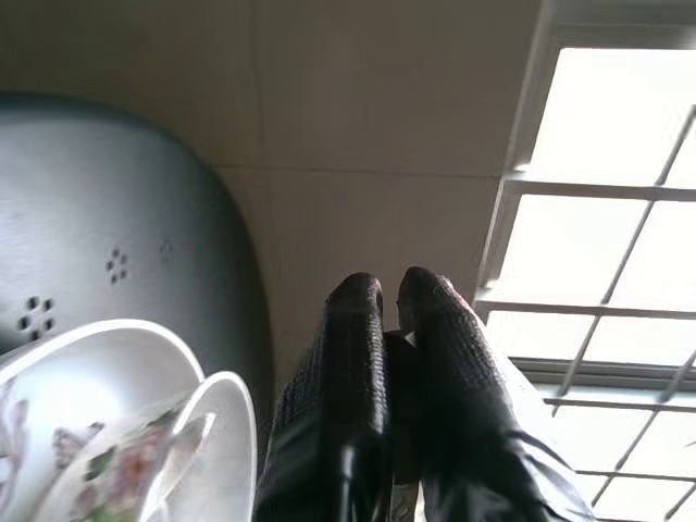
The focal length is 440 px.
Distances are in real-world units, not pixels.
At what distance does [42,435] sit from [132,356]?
54 millimetres

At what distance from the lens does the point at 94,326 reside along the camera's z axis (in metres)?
0.209

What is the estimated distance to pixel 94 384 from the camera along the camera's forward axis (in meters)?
0.234

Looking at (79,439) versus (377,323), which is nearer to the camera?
(377,323)

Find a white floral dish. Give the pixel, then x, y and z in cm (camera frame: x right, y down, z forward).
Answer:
(77, 435), at (-13.9, 9.2, 22.6)

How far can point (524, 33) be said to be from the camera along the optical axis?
40.3 cm

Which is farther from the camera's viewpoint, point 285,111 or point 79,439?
point 285,111

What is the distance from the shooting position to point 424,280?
0.272 ft

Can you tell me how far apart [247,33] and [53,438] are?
36.4cm

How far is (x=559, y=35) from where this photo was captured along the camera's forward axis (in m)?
0.477

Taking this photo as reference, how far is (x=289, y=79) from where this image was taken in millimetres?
438

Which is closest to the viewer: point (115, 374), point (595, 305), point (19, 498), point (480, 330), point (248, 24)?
point (480, 330)

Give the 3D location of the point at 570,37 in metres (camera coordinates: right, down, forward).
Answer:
(0.243, -0.238, 0.479)

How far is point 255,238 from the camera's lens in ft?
1.842

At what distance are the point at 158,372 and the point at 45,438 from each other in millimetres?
65

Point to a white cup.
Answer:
(223, 435)

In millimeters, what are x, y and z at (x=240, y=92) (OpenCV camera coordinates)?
(-109, -165, 448)

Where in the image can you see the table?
(109, 218)

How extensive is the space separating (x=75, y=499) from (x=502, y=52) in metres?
0.456

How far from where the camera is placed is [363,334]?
0.070 m
